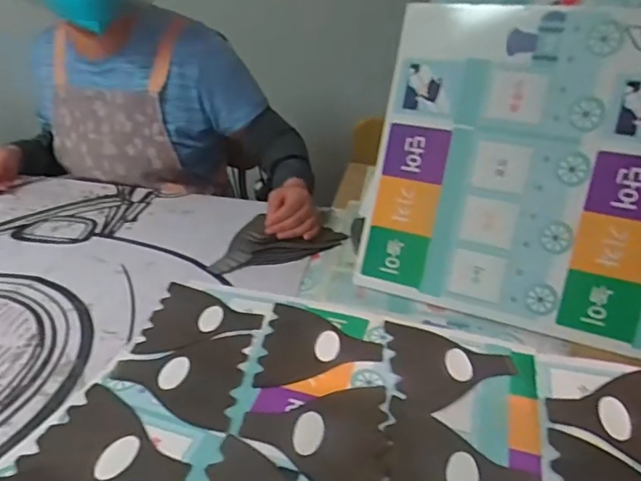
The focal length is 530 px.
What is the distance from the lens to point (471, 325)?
70.2 cm

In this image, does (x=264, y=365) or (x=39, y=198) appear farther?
(x=39, y=198)

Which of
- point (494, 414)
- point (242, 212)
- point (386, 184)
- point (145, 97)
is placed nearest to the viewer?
point (494, 414)

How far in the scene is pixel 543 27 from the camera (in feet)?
2.160

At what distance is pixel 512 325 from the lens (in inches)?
27.14

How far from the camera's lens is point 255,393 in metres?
0.582

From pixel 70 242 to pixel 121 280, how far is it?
0.166 metres

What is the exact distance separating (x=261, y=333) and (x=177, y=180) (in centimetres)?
57.8

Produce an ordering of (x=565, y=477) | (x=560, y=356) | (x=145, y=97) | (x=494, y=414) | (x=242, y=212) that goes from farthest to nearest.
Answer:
(x=145, y=97) > (x=242, y=212) > (x=560, y=356) > (x=494, y=414) > (x=565, y=477)

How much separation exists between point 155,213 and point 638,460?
800 mm

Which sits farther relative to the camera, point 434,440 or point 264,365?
point 264,365

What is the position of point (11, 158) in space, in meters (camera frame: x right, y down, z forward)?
(-0.615, -0.162, 1.056)

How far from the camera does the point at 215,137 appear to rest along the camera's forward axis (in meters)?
1.110

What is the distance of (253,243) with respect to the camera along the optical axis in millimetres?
832

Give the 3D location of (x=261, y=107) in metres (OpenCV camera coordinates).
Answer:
(-0.122, -0.274, 1.093)

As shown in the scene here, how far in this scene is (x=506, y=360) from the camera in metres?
0.625

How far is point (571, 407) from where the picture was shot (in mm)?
567

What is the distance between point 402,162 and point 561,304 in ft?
0.913

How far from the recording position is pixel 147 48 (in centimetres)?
102.7

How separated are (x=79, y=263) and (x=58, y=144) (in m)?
0.403

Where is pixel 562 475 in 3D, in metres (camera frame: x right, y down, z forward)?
(0.229, 0.222, 0.502)

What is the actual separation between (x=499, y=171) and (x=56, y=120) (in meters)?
0.887
